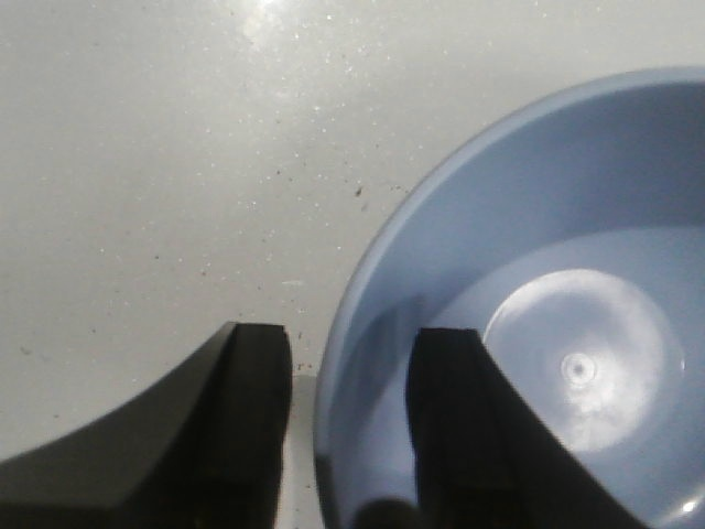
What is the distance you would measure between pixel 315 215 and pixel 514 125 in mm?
66

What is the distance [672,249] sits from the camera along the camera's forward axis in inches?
5.44

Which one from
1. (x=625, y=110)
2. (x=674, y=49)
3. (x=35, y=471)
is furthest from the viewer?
(x=674, y=49)

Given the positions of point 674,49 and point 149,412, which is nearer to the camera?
point 149,412

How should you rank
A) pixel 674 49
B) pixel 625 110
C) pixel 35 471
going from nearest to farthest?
pixel 35 471 < pixel 625 110 < pixel 674 49

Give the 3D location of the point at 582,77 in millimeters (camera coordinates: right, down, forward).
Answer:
(60, -43, 143)

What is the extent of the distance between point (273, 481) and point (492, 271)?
82 mm

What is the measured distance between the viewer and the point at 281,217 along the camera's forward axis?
15.1cm

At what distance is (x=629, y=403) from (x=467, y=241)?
0.06 metres

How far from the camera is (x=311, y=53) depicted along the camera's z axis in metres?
0.15

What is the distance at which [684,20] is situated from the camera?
0.14 metres

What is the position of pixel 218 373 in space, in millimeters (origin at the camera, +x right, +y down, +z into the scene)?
(-23, 23, 92)

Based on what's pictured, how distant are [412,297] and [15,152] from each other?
0.392ft

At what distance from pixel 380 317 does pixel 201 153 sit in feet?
0.23

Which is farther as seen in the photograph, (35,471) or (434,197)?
(434,197)

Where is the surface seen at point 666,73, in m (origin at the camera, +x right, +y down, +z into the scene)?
(0.054, -0.029, 0.093)

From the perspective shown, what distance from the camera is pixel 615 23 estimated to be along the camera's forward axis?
0.14 m

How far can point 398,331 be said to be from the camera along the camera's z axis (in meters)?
0.13

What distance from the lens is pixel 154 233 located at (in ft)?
0.50

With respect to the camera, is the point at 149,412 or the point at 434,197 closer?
the point at 149,412

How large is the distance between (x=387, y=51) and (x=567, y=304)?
0.275 feet

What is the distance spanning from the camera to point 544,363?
0.14 meters

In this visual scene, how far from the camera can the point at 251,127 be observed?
151mm
